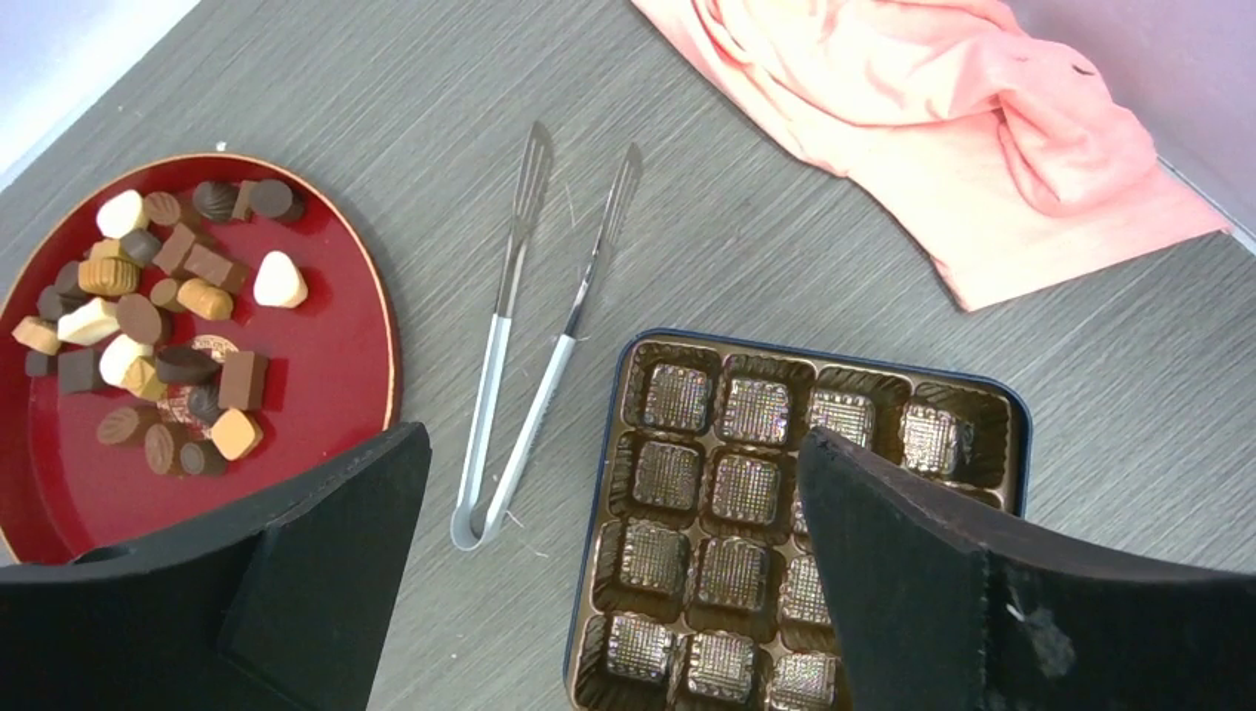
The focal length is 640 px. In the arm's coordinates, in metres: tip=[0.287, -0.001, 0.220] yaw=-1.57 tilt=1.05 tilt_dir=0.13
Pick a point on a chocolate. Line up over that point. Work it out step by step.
Chocolate: pixel (276, 203)
Spot straight below the gripper: (690, 455)
Offset right in the image: about -0.260 m
Offset up in the image: about 0.157 m
Image right, in the arm's axes = (cos(yaw), sin(yaw)) = (cos(-1.57), sin(-1.57)) = (0.001, -1.000)
Image up, in the arm's axes = (-sin(yaw), cos(yaw)) = (1.000, 0.001)
Move = offset right * image right + offset up * image up = -0.260 * (0.001, -1.000) + 0.157 * (1.000, 0.001) = (0.157, 0.260) m
New position = tip + move = (0.287, -0.001) + (0.157, 0.260) = (0.444, 0.259) m
Length of the move = sqrt(0.157^2 + 0.260^2) = 0.304 m
Lined up to begin with (within 0.02 m)? 0.304 >= 0.02, so no
